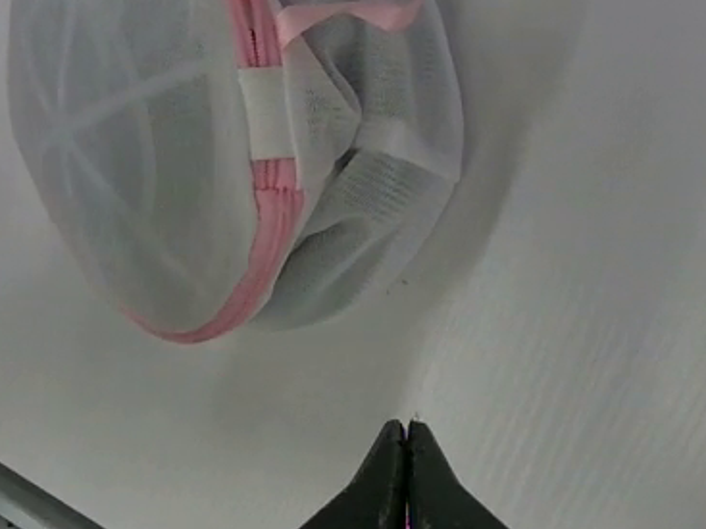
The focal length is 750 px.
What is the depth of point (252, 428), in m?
0.330
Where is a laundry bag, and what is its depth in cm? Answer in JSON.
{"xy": [235, 95], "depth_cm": 20.5}
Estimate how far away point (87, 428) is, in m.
0.358
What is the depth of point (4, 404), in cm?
37.3
